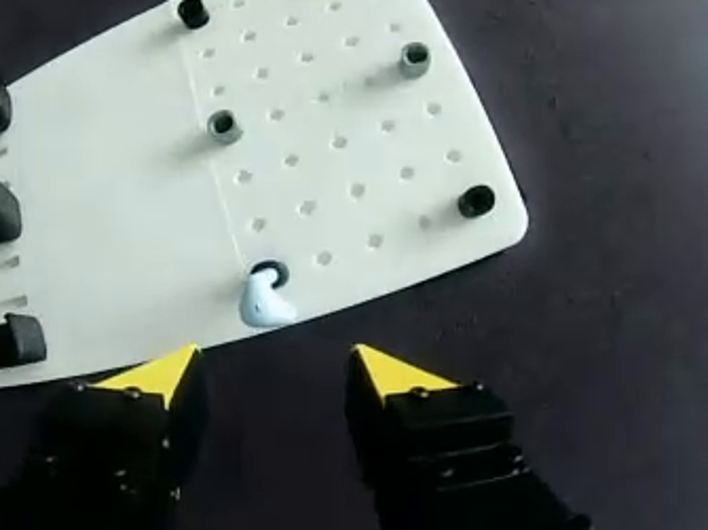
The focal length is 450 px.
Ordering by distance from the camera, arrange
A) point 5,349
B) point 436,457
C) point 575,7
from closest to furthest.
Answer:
point 436,457 → point 5,349 → point 575,7

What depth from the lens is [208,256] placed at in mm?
169

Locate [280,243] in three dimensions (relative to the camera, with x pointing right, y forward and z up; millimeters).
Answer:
(-28, 169, 8)

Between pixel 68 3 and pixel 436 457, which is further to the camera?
pixel 68 3

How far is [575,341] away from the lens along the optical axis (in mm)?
170

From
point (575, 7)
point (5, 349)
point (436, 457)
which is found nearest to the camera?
point (436, 457)

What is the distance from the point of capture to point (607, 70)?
0.571 feet

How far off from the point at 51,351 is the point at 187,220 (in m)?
0.093

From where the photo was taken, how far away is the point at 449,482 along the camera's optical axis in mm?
72

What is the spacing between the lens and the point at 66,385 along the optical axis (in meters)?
0.174

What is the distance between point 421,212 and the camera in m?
0.168

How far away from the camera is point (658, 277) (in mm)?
170

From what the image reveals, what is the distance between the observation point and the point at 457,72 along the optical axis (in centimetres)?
17.0

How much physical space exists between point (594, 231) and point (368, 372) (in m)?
0.126

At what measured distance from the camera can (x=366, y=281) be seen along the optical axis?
16.8 centimetres

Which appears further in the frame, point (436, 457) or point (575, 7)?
point (575, 7)

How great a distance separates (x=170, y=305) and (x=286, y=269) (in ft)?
0.167

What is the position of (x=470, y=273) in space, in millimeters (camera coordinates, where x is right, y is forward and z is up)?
(46, 173, -4)

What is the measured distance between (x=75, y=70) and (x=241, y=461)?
200mm

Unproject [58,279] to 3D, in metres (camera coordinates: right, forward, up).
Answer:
(-0.131, 0.170, -0.011)

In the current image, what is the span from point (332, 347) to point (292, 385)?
0.073 ft

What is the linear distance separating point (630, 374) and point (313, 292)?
0.479ft
